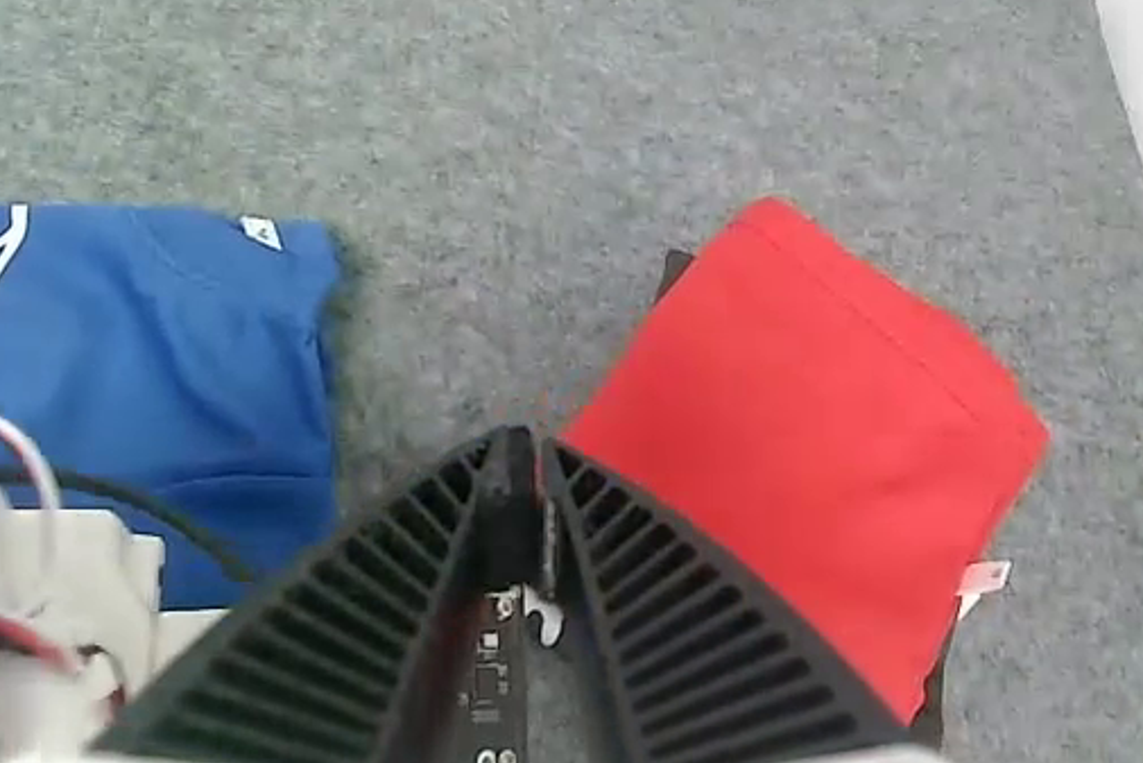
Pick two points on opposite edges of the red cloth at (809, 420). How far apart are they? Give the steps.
Actual size ~ 13.7 cm
Edge pixels: (664, 300), (976, 558)
Apparent size = sqrt((976 - 664)**2 + (558 - 300)**2) = 405 px
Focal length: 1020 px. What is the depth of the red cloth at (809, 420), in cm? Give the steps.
Distance = focal length * actual size / apparent size = 1020 * 13.7 / 405 = 34.5 cm
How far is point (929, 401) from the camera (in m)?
0.37
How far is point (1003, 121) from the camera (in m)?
0.54
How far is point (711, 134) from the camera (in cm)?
47.2
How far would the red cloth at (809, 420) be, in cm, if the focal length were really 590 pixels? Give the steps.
Distance = focal length * actual size / apparent size = 590 * 13.7 / 405 = 20.0 cm
